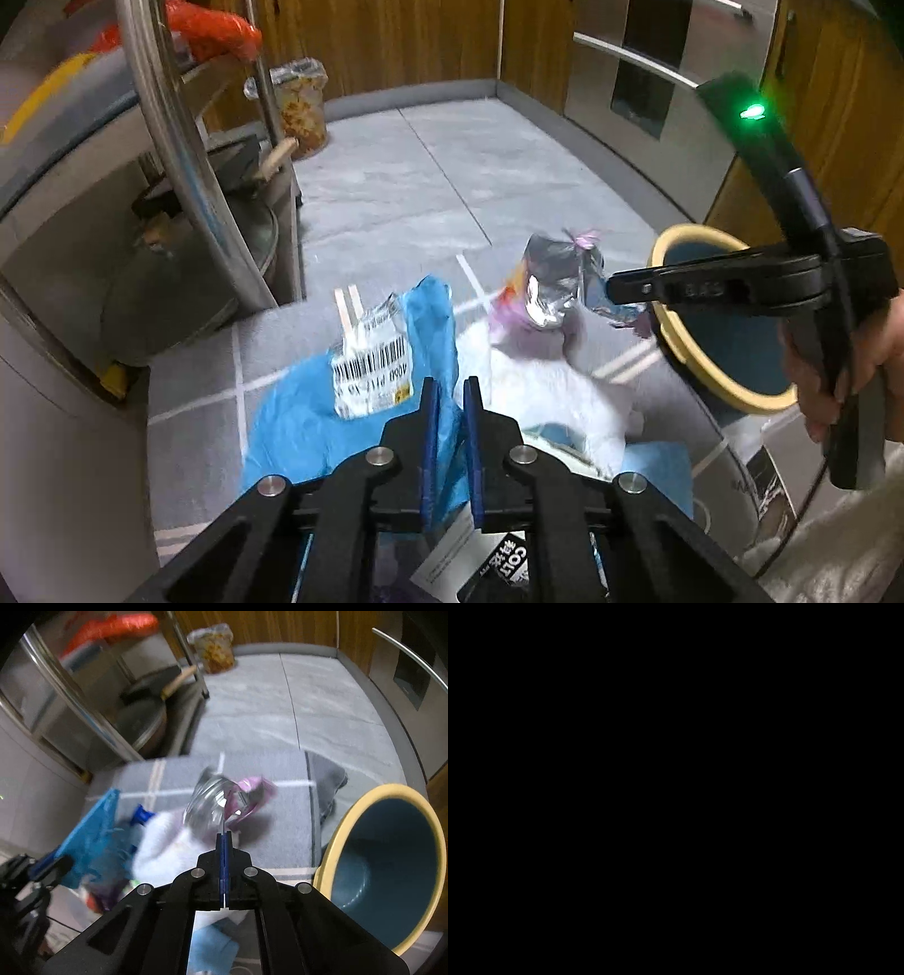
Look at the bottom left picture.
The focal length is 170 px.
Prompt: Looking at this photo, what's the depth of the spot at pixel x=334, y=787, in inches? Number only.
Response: 10.9

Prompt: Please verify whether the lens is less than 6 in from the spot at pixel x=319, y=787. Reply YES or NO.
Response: NO

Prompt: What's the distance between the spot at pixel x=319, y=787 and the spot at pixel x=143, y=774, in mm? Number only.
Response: 324

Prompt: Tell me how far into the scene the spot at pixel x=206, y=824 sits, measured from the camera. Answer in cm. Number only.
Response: 12.7

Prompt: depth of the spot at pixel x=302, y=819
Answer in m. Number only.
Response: 0.202

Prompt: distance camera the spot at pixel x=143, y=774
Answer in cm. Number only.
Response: 31.3

